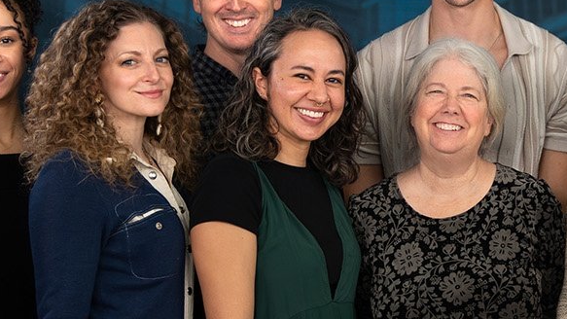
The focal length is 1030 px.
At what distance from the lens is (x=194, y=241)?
2.29 metres

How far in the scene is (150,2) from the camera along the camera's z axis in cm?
378

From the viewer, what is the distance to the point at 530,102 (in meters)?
3.04

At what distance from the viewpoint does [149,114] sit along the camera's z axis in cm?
242

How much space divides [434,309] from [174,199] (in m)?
0.65

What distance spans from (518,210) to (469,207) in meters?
0.12

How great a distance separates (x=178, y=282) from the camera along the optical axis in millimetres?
2281

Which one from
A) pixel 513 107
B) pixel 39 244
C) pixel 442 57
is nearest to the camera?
pixel 39 244

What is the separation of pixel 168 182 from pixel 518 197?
2.73 ft

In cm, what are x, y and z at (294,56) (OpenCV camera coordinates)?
(3, -25, 252)

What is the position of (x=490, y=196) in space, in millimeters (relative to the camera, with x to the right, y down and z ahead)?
(499, 89, 2455)

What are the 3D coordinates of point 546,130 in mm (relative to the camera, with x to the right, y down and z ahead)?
(786, -88, 3044)

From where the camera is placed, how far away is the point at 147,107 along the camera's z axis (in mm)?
2405

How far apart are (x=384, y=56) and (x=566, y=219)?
886mm

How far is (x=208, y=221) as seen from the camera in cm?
229

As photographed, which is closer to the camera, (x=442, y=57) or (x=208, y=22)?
(x=442, y=57)

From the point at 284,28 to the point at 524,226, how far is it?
76cm

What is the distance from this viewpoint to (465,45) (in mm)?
2614

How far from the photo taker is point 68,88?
7.69 ft

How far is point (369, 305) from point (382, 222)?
0.68ft

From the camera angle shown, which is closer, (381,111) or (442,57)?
(442,57)

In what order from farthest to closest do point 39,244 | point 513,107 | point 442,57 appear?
point 513,107 > point 442,57 > point 39,244

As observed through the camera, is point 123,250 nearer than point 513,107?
Yes
